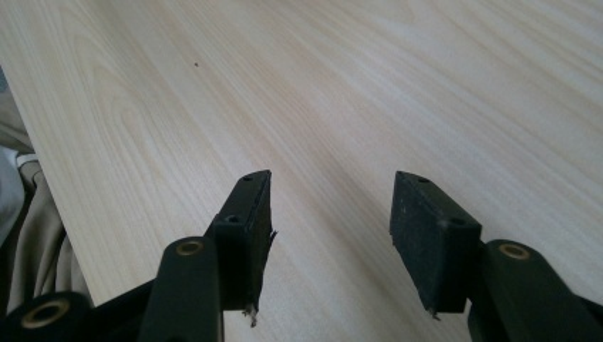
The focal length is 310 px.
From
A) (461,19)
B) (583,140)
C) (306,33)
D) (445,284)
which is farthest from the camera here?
(306,33)

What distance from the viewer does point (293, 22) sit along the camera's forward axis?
192mm

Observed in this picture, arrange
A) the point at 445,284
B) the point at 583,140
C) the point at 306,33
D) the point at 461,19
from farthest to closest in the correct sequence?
the point at 306,33, the point at 461,19, the point at 583,140, the point at 445,284

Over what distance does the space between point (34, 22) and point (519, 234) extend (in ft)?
1.247

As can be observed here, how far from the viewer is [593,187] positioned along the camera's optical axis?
128mm

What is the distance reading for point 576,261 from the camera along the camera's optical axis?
0.123m

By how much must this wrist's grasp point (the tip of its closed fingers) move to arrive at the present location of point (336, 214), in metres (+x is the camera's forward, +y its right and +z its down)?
(0.041, 0.009, 0.015)

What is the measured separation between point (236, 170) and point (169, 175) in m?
0.044

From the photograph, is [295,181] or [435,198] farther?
[295,181]

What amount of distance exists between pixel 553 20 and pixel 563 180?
81 millimetres

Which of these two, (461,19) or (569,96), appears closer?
(569,96)

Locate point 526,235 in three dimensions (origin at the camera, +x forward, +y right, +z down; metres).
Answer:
(0.130, 0.096, 0.028)

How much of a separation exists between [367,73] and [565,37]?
9.4cm

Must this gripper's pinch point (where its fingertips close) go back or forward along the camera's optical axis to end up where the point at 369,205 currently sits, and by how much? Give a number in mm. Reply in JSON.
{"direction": "forward", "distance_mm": 38}

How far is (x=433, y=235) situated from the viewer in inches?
2.92

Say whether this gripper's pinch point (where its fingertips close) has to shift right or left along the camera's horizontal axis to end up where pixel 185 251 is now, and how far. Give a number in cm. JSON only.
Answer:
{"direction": "left", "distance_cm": 3.4}

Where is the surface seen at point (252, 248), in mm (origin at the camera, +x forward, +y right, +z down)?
(74, -12, 19)

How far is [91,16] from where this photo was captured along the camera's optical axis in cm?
24.7

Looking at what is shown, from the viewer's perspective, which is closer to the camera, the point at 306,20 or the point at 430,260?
the point at 430,260

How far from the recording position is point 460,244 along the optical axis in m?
0.069

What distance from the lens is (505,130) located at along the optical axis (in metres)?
0.143

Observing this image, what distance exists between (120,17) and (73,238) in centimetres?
16.7

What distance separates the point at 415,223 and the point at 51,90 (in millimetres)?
278

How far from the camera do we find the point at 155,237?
0.578 ft

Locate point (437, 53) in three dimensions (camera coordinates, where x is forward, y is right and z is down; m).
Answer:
(0.162, 0.072, -0.062)

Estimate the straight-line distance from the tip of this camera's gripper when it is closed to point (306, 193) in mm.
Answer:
48

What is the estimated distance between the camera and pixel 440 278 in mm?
73
